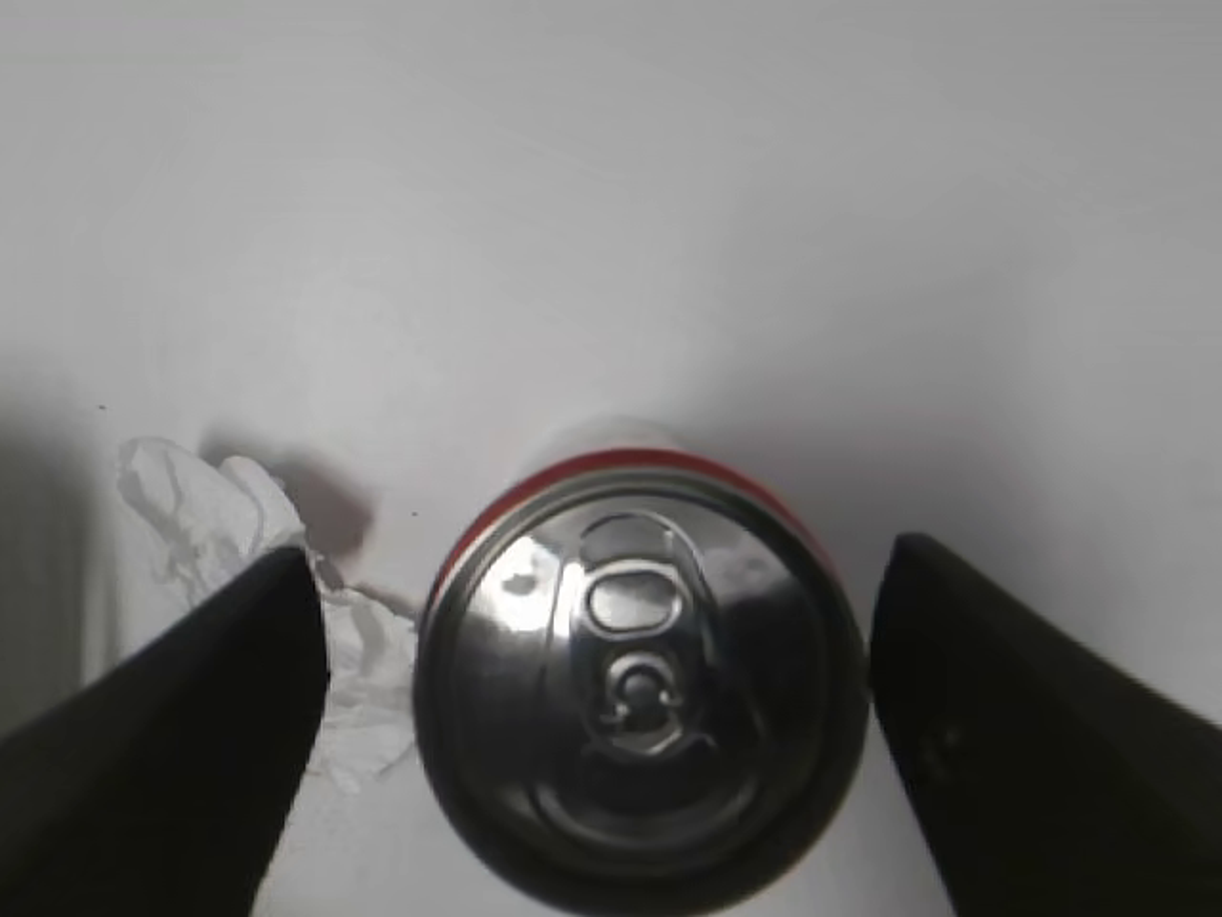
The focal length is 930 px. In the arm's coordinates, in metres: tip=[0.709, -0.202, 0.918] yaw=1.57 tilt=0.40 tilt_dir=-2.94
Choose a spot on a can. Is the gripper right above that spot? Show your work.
Can: at (642, 702)
Going straight down, the gripper lands at: (606, 620)
Offset right in the picture: about 0.005 m
Offset up in the picture: about -0.006 m
Picture right, in the arm's axes = (cos(yaw), sin(yaw)) = (cos(1.57), sin(1.57)) = (0.001, 1.000)
Picture up, in the arm's axes = (-sin(yaw), cos(yaw)) = (-1.000, 0.001)
Move = offset right * picture right + offset up * picture up = 0.005 * (0.001, 1.000) + (-0.006) * (-1.000, 0.001) = (0.006, 0.005) m
New position = tip + move = (0.709, -0.202) + (0.006, 0.005) = (0.715, -0.197) m
Distance to move = sqrt(0.006^2 + 0.005^2) = 0.008 m
Lined up (within 0.02 m)? 0.008 < 0.02, so yes
